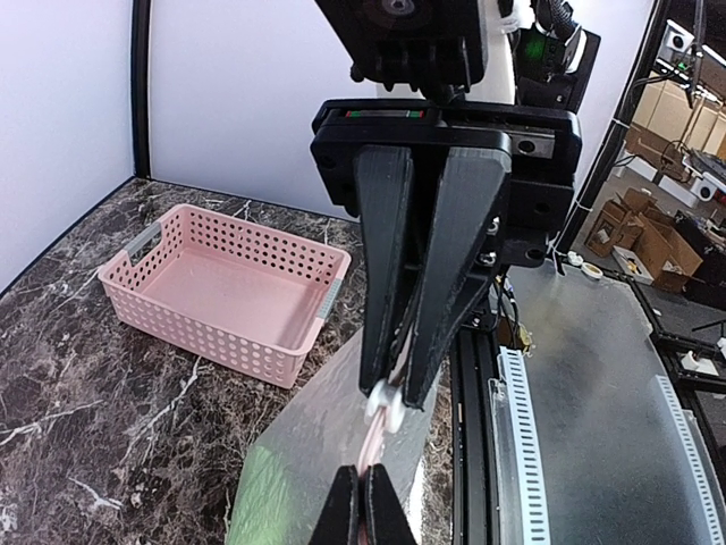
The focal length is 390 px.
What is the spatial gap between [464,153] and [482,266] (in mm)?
49

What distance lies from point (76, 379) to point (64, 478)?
13.3cm

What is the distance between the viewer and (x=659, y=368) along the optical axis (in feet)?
1.984

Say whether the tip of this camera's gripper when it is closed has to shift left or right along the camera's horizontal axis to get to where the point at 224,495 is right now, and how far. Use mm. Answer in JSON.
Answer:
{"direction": "left", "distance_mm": 134}

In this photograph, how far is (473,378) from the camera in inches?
20.58

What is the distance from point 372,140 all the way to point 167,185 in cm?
78.3

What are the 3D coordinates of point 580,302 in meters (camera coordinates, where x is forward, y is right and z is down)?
(0.724, 0.478, 0.060)

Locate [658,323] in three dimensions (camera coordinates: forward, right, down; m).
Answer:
(0.724, 0.726, 0.116)

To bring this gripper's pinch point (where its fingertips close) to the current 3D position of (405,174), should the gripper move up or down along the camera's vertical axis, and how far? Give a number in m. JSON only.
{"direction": "up", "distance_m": 0.085}

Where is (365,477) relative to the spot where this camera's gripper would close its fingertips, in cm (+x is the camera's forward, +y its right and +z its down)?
(-0.9, 0.0, -0.6)

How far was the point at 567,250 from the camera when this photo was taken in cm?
81.3

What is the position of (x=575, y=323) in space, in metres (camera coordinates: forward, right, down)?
(0.666, 0.430, 0.094)

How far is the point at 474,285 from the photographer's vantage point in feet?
0.470

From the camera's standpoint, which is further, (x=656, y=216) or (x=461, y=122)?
(x=656, y=216)

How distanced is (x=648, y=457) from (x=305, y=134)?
0.860m

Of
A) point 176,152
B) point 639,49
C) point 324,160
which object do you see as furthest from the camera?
point 176,152

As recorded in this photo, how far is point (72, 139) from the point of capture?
0.571 metres

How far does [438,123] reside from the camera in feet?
0.405

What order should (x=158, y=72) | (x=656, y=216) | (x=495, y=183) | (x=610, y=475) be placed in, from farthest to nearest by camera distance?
1. (x=656, y=216)
2. (x=158, y=72)
3. (x=610, y=475)
4. (x=495, y=183)

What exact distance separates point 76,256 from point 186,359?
1.024ft

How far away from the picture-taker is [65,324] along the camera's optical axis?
0.445 metres

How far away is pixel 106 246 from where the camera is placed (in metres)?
0.587

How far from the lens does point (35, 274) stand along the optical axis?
49.6 centimetres

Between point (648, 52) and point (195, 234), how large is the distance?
35.89 inches

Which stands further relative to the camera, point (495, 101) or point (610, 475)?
point (610, 475)

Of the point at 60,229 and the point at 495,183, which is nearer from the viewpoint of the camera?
the point at 495,183

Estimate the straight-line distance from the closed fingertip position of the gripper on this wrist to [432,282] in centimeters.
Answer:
5.8
